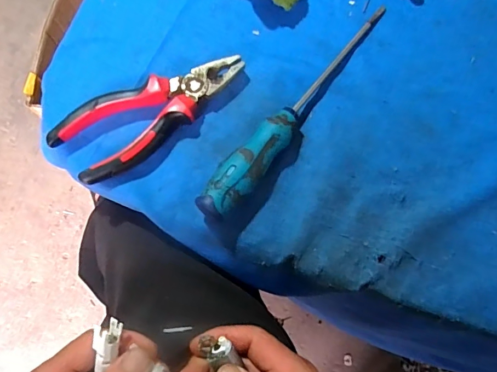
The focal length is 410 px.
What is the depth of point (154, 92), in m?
0.321
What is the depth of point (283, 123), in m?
0.320
